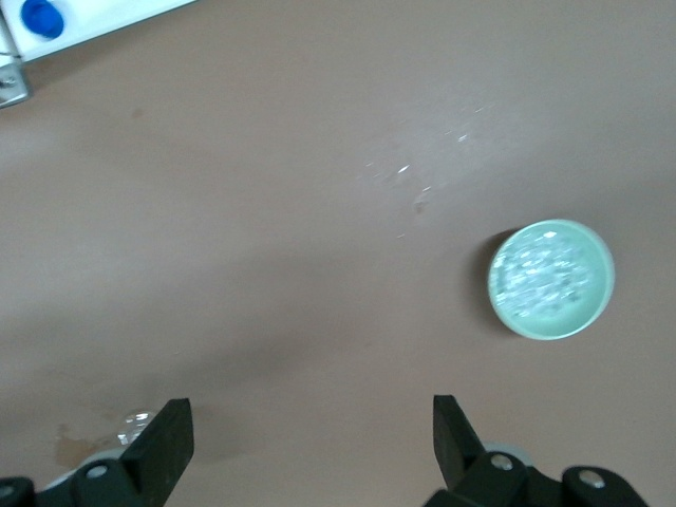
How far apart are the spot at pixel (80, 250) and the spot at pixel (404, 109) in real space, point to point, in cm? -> About 43.7 centimetres.
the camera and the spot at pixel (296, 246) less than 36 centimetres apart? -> No
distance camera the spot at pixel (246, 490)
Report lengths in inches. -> Approximately 21.4 inches.
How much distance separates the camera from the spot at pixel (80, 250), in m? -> Estimated at 0.511 metres.
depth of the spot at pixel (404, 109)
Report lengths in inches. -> 19.1 inches, roughly.
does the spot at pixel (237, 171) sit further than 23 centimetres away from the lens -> Yes
